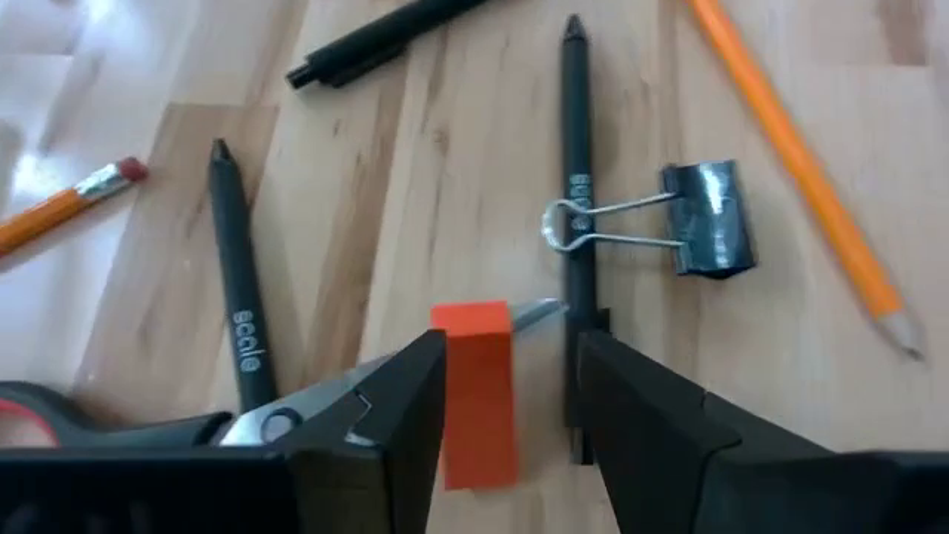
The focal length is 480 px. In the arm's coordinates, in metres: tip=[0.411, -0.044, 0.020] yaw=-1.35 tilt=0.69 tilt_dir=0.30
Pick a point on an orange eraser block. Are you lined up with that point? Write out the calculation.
Orange eraser block: pixel (479, 442)
Spot straight below the gripper: (521, 357)
Gap right in the picture ≈ -0.011 m
Gap up in the picture ≈ -0.019 m
Picture right, in the arm's axes = (cos(yaw), sin(yaw)) = (cos(-1.35), sin(-1.35)) = (0.219, -0.976)
Picture up, in the arm's axes = (-sin(yaw), cos(yaw)) = (0.976, 0.219)
Move = gap right × picture right + gap up × picture up = -0.011 × (0.219, -0.976) + (-0.019) × (0.976, 0.219) = (-0.021, 0.007) m
Goal = tip + move = (0.411, -0.044) + (-0.021, 0.007) = (0.390, -0.037) m
Distance to move = √((-0.021)² + 0.007²) = 0.022 m
Lined up (within 0.02 m)? 0.022 ≥ 0.02, so no
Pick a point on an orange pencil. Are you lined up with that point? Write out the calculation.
Orange pencil: pixel (878, 291)
Spot straight below the gripper: (521, 357)
Gap right in the picture ≈ 0.102 m
Gap up in the picture ≈ 0.020 m
Picture right, in the arm's axes = (cos(yaw), sin(yaw)) = (cos(-1.35), sin(-1.35)) = (0.219, -0.976)
Picture up, in the arm's axes = (-sin(yaw), cos(yaw)) = (0.976, 0.219)
Move = gap right × picture right + gap up × picture up = 0.102 × (0.219, -0.976) + 0.020 × (0.976, 0.219) = (0.042, -0.095) m
Goal = tip + move = (0.411, -0.044) + (0.042, -0.095) = (0.453, -0.139) m
Distance to move = √(0.042² + (-0.095)²) = 0.104 m
Lined up (within 0.02 m)? 0.104 ≥ 0.02, so no
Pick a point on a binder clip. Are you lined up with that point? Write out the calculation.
Binder clip: pixel (709, 236)
Spot straight below the gripper: (521, 357)
Gap right in the picture ≈ 0.054 m
Gap up in the picture ≈ 0.035 m
Picture right, in the arm's axes = (cos(yaw), sin(yaw)) = (cos(-1.35), sin(-1.35)) = (0.219, -0.976)
Picture up, in the arm's axes = (-sin(yaw), cos(yaw)) = (0.976, 0.219)
Move = gap right × picture right + gap up × picture up = 0.054 × (0.219, -0.976) + 0.035 × (0.976, 0.219) = (0.046, -0.045) m
Goal = tip + move = (0.411, -0.044) + (0.046, -0.045) = (0.457, -0.089) m
Distance to move = √(0.046² + (-0.045)²) = 0.064 m
Lined up (within 0.02 m)? 0.064 ≥ 0.02, so no
